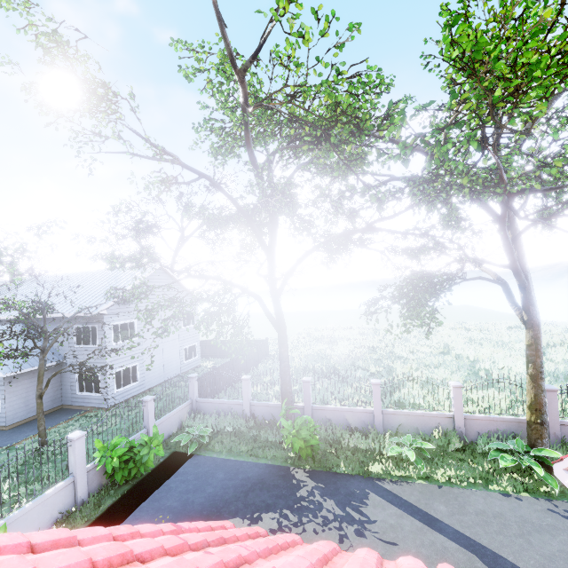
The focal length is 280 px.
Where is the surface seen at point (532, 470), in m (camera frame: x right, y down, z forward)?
(8.47, 6.36, 9.66)

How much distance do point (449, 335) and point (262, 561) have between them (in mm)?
37826

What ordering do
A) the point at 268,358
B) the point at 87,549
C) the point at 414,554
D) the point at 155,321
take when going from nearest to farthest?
the point at 87,549 < the point at 414,554 < the point at 155,321 < the point at 268,358

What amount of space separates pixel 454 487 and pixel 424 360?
15.2m

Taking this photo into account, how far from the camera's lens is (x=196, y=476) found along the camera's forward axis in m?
11.1

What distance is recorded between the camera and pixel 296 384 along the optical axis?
1970 cm

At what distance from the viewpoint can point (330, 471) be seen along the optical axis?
1095cm

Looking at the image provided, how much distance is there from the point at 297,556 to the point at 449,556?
7641 millimetres

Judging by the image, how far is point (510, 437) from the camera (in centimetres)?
1153

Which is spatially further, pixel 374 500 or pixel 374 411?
pixel 374 411

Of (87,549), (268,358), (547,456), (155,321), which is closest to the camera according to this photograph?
(87,549)

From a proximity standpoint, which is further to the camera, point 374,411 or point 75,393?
point 75,393

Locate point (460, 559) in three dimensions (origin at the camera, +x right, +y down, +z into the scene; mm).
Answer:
(4446, 6955, 7168)

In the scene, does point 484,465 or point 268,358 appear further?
point 268,358

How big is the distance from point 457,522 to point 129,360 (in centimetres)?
1898

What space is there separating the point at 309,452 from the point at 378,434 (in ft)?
13.4

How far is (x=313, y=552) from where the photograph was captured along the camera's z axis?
310 cm

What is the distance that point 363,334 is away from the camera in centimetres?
3747

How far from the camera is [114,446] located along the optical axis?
10.2 metres

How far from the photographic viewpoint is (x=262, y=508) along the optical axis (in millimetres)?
9227

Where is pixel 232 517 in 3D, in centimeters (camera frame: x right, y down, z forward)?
(-161, 736, 894)

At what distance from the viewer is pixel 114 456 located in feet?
32.8

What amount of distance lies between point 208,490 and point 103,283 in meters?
16.8
